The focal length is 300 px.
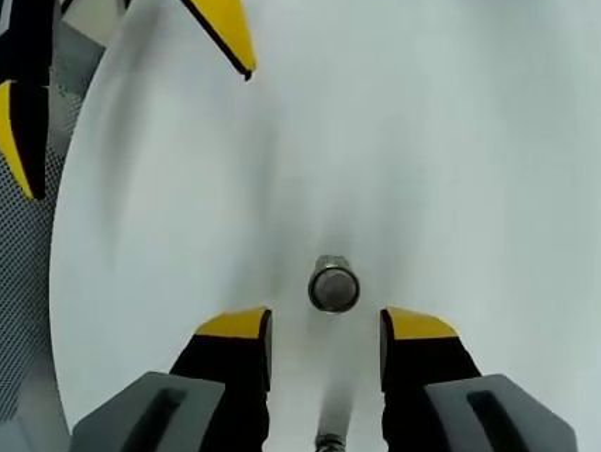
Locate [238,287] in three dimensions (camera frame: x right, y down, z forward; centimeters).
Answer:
(-3.0, 3.1, 14.2)

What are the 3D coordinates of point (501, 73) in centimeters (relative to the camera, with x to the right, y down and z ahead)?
(12.6, -9.1, 13.8)

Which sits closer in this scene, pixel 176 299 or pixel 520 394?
pixel 520 394

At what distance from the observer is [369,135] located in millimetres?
142

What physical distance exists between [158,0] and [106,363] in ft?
0.864

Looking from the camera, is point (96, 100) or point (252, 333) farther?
point (96, 100)

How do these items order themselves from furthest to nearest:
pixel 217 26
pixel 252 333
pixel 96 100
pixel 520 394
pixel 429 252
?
pixel 96 100 > pixel 429 252 > pixel 252 333 > pixel 217 26 > pixel 520 394

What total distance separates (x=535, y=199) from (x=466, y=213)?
0.050 m

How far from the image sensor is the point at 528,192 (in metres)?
0.132

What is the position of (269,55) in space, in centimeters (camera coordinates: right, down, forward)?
(-1.9, -9.7, 15.1)

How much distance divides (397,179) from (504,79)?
0.103 metres

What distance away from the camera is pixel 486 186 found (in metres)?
0.135

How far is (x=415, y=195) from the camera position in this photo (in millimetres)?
138

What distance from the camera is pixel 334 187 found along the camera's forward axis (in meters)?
0.142

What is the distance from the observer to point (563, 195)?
12.9 centimetres

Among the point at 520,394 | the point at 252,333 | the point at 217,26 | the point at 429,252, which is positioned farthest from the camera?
the point at 429,252

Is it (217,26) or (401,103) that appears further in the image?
(401,103)

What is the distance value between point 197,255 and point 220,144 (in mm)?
59

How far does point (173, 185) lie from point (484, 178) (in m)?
0.166

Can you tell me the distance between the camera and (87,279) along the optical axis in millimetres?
151

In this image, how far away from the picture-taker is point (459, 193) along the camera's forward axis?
136 millimetres

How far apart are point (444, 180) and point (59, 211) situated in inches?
9.51

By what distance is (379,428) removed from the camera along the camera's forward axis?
0.130 m
